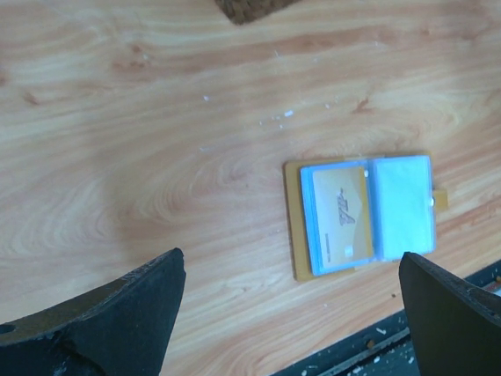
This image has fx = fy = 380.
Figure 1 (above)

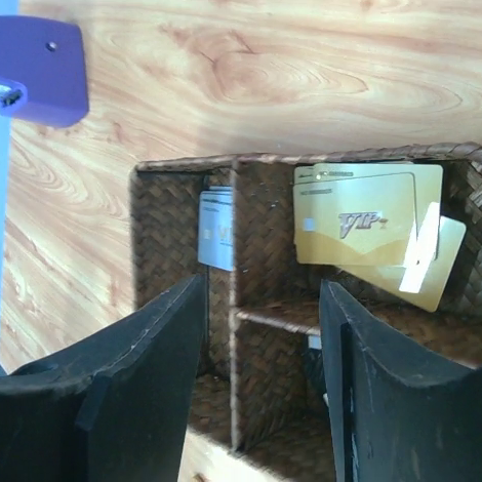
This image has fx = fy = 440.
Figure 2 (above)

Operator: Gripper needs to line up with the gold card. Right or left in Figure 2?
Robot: right
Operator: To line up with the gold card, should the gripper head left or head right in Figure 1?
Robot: right
